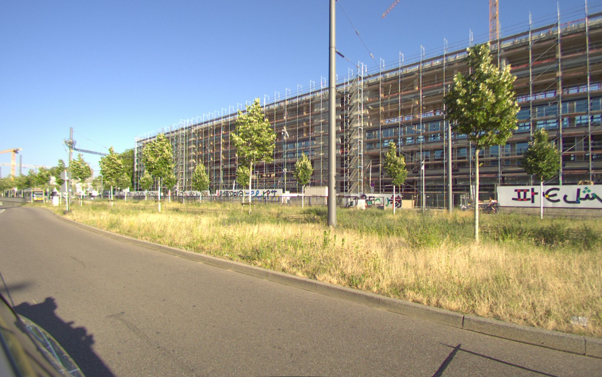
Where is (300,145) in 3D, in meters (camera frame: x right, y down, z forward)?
(0.79, -7.77, 59.64)

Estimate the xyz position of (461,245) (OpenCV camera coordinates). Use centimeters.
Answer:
(378, 129, 717)

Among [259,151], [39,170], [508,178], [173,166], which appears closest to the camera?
[259,151]

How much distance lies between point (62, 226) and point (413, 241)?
1521 cm

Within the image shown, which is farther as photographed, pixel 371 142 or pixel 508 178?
pixel 371 142

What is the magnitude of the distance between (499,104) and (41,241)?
13930 millimetres

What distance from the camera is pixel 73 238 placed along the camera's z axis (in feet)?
34.3

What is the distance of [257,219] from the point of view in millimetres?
14003

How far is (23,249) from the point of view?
8411 millimetres

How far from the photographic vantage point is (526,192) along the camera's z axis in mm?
31171

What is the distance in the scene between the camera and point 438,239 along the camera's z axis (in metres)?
6.44

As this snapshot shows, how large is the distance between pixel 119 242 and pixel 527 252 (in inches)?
421

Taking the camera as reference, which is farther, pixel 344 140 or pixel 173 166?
pixel 344 140

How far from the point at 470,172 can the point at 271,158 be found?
34.8 meters

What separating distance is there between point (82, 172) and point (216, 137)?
44.9m

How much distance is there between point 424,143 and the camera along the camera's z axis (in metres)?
44.4

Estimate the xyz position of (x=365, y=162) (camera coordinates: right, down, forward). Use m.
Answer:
(11.31, -3.91, 51.20)

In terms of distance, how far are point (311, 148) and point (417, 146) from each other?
18.6 m

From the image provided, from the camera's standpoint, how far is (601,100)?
31494mm

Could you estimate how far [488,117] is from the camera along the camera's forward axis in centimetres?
836

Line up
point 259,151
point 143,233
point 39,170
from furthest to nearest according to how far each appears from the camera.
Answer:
1. point 39,170
2. point 259,151
3. point 143,233

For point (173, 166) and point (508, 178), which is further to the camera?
point (508, 178)

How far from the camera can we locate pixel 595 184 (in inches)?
1098
